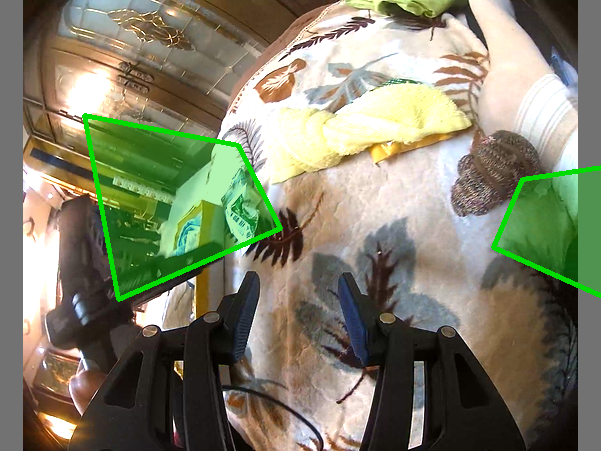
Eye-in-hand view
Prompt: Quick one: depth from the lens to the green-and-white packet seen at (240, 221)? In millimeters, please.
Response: 279 millimeters

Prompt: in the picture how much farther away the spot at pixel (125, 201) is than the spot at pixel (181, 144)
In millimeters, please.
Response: 473 millimeters

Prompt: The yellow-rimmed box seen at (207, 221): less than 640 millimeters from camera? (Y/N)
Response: Y

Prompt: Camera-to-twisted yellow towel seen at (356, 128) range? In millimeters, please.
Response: 135 millimeters

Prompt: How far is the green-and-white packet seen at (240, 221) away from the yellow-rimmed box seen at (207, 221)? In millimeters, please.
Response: 59 millimeters

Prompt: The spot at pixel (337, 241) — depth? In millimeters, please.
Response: 188 millimeters

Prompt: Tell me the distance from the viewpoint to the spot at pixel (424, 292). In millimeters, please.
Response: 130 millimeters

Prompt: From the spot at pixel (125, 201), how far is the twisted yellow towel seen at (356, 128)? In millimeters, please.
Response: 2903 millimeters

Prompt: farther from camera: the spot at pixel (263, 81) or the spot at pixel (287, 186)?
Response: The spot at pixel (263, 81)

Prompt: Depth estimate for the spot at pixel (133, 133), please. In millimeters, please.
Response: 1303 millimeters

